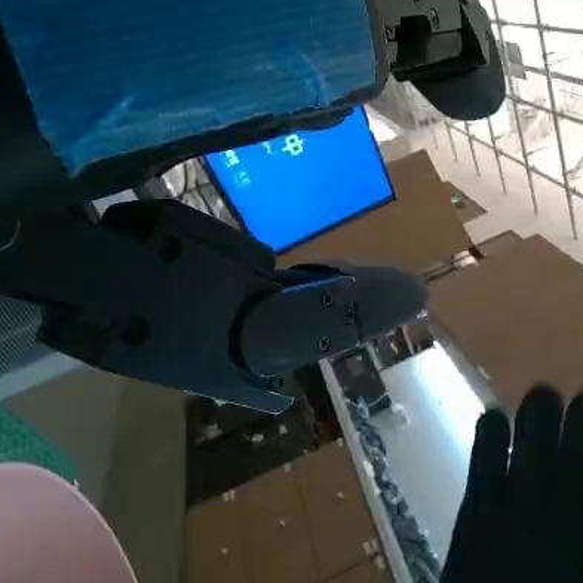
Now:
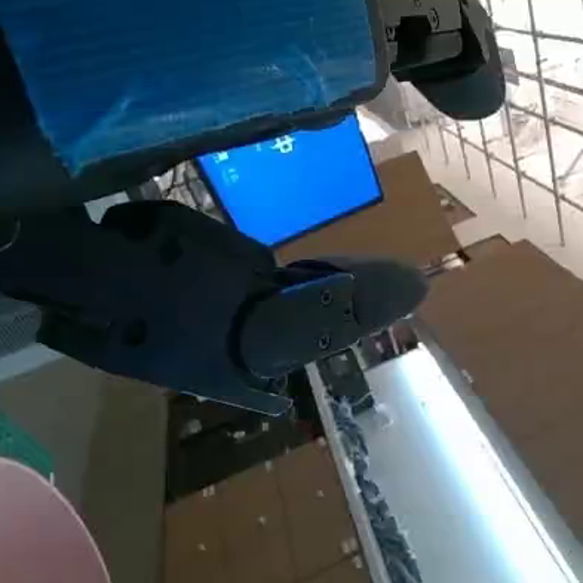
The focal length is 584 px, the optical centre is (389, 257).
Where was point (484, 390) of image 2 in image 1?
[501, 387]
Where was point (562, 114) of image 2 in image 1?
[571, 108]
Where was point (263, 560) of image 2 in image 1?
[285, 562]
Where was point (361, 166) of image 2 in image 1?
[372, 166]
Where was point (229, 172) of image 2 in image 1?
[240, 176]
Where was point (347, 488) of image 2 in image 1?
[367, 489]
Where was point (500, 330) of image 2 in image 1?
[515, 326]
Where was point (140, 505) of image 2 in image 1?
[161, 510]
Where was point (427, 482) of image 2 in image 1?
[447, 481]
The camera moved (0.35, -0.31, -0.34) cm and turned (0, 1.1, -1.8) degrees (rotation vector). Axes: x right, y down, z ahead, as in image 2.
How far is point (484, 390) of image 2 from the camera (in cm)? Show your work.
In image 1: (501, 387)
Lens distortion: small
Without the rotation = (501, 387) rotated by (0, -1.1, 1.8) degrees = (485, 390)
Parallax in x = 485 - 484 = 1 px, too small to triangulate
Depth by eye ≈ 294.3 cm
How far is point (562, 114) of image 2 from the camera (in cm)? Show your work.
In image 1: (571, 108)
Lens distortion: small
Without the rotation = (571, 108) rotated by (0, -1.1, 1.8) degrees = (563, 114)
Parallax in x = 563 - 562 = 1 px, too small to triangulate
Depth by eye ≈ 407.4 cm
